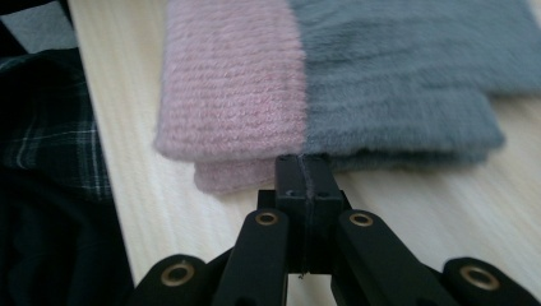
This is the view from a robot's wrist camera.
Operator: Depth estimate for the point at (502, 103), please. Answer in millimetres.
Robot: Roughly 119 millimetres.
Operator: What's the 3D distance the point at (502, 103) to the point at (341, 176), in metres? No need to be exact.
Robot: It's about 0.08 metres.
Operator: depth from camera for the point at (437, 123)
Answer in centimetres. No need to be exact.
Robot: Around 10 centimetres.
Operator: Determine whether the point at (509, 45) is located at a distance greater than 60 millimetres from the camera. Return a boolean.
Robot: True
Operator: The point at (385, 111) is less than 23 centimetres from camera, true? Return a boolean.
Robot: True
